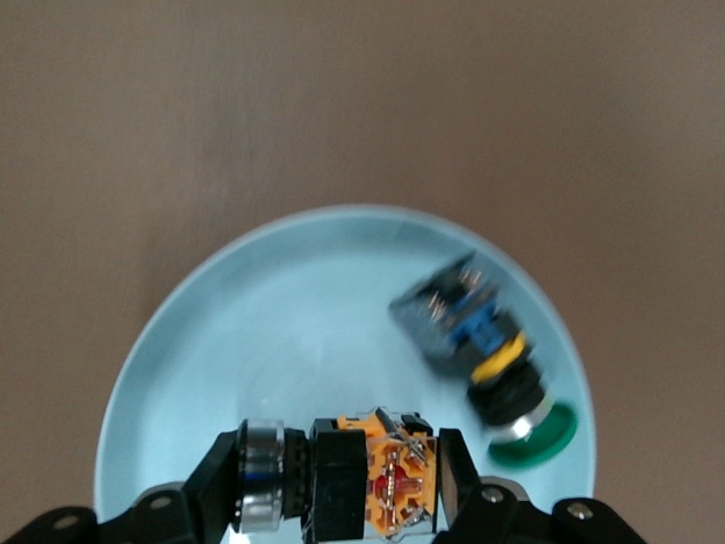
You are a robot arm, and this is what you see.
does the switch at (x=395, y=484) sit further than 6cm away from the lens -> Yes
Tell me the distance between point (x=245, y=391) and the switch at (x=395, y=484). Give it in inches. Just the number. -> 2.8
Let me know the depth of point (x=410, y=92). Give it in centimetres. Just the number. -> 20.8
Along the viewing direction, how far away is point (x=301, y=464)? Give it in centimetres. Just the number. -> 13.7
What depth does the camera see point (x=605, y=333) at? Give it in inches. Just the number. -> 8.3
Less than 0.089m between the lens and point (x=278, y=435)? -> No
